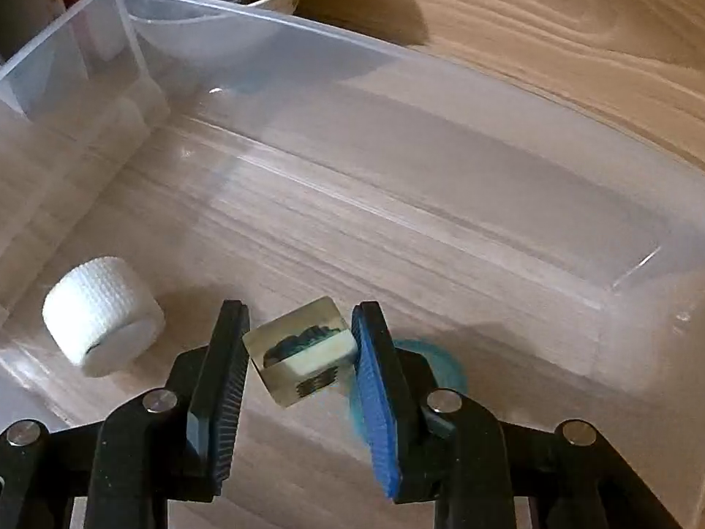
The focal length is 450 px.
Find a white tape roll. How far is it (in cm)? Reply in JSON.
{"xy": [103, 315], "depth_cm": 12.7}
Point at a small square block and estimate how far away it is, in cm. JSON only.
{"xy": [302, 352], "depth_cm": 11.1}
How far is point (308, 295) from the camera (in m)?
0.173
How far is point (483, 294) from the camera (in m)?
0.168
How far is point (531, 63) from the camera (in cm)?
22.5
